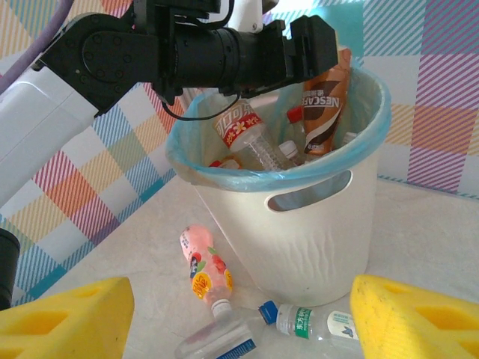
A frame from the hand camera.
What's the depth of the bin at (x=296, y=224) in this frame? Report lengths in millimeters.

About 312 mm.

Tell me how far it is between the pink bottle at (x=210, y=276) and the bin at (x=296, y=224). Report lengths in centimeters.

About 23.1 cm.

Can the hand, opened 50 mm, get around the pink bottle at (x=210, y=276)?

No.

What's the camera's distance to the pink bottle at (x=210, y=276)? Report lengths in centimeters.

About 48.5 cm.

